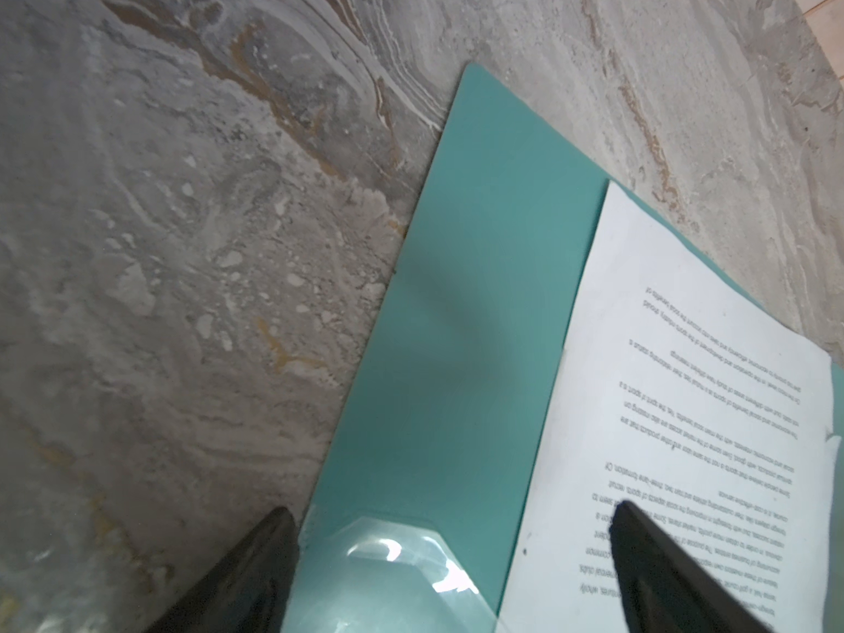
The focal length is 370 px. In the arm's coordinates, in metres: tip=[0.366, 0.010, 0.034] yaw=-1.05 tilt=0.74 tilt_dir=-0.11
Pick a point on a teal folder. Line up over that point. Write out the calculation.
Teal folder: at (432, 453)
Going straight down, the gripper lands at: (413, 498)
Gap right in the image ≈ 0.006 m
Gap up in the image ≈ 0.013 m
Image right, in the arm's axes = (cos(yaw), sin(yaw)) = (cos(-1.05), sin(-1.05)) = (0.498, -0.867)
Image up, in the arm's axes = (-sin(yaw), cos(yaw)) = (0.867, 0.498)
Move = gap right × image right + gap up × image up = 0.006 × (0.498, -0.867) + 0.013 × (0.867, 0.498) = (0.014, 0.001) m
New position = tip + move = (0.366, 0.010) + (0.014, 0.001) = (0.380, 0.011) m
Length of the move = √(0.014² + 0.001²) = 0.014 m
Already lined up (within 0.02 m)? 0.014 < 0.02, so yes
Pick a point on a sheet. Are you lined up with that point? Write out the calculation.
Sheet: at (688, 423)
Going straight down, the gripper lands at: (413, 498)
Gap right in the image ≈ 0.146 m
Gap up in the image ≈ 0.010 m
Image right, in the arm's axes = (cos(yaw), sin(yaw)) = (cos(-1.05), sin(-1.05)) = (0.498, -0.867)
Image up, in the arm's axes = (-sin(yaw), cos(yaw)) = (0.867, 0.498)
Move = gap right × image right + gap up × image up = 0.146 × (0.498, -0.867) + 0.010 × (0.867, 0.498) = (0.081, -0.122) m
New position = tip + move = (0.366, 0.010) + (0.081, -0.122) = (0.447, -0.112) m
Length of the move = √(0.081² + (-0.122)²) = 0.146 m
Lined up (within 0.02 m)? 0.146 ≥ 0.02, so no
